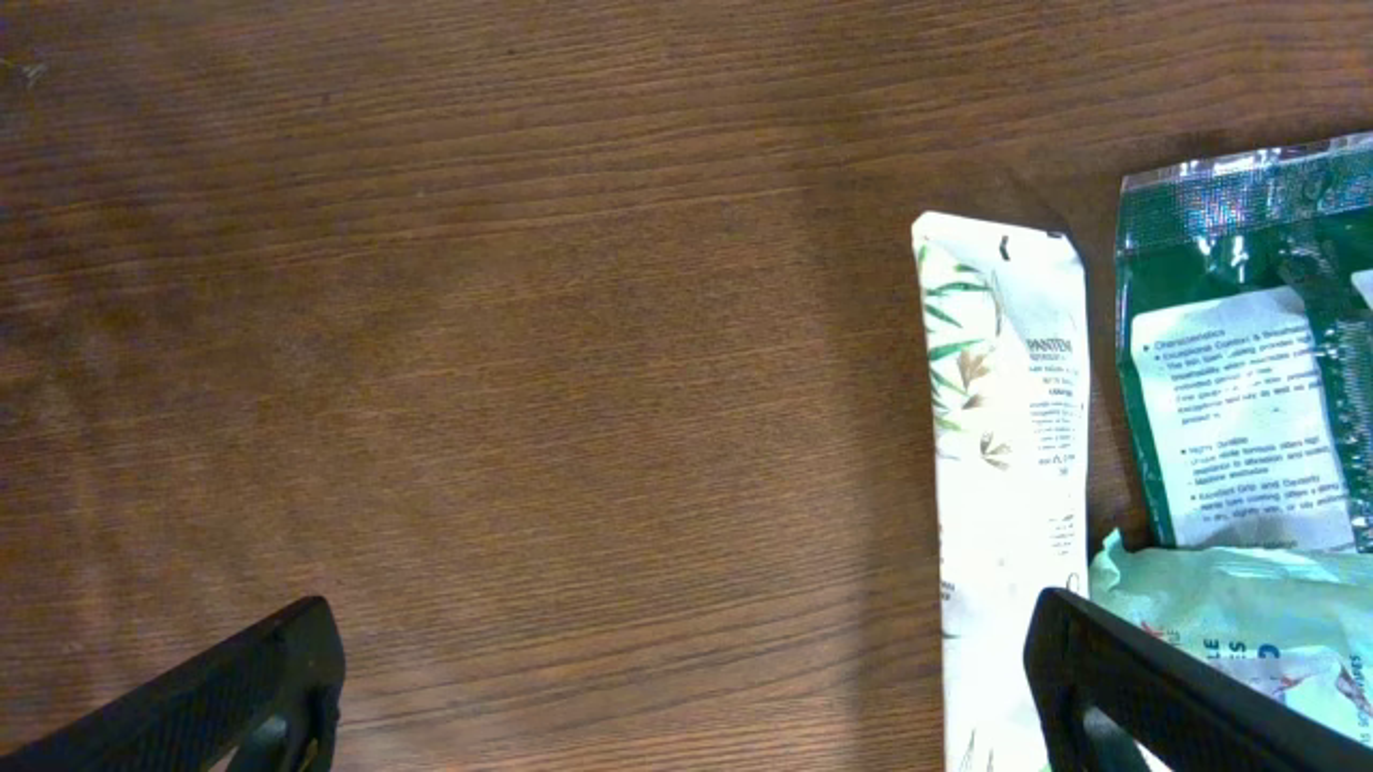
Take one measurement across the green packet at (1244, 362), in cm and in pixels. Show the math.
True span ≈ 12.6 cm
Opposite edges: (1244, 155), (1244, 545)
Span in the image = 545 - 155 = 390 px
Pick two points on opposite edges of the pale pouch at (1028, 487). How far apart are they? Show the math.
True span ≈ 4.3 cm
Opposite edges: (936, 494), (1083, 484)
Span in the image = sqrt((1083 - 936)^2 + (494 - 484)^2) = 147 px
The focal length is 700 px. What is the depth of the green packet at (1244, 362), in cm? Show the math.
Depth = focal length * true span / span in the image = 700 * 12.6 / 390 = 22.6 cm
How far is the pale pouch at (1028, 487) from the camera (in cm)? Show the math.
Depth = focal length * true span / span in the image = 700 * 4.3 / 147 = 20.5 cm
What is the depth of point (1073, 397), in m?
0.20
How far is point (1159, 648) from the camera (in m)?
0.08
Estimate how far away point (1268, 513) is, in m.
0.22
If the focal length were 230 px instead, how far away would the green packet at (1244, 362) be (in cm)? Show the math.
Depth = focal length * true span / span in the image = 230 * 12.6 / 390 = 7.4 cm
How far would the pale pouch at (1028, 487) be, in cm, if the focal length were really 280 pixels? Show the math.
Depth = focal length * true span / span in the image = 280 * 4.3 / 147 = 8.2 cm
